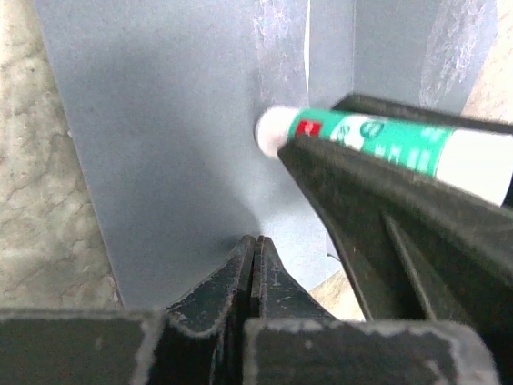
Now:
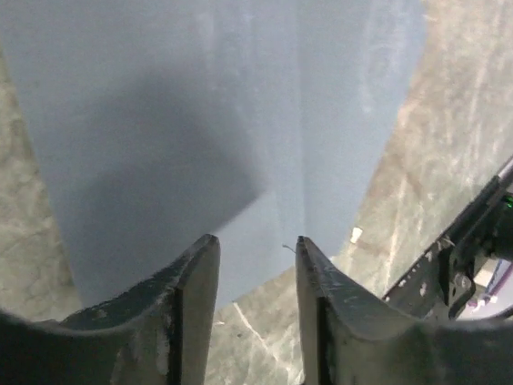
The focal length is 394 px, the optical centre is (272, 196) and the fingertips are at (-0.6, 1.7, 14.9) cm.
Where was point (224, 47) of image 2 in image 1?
[277, 54]
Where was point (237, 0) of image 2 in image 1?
[294, 1]
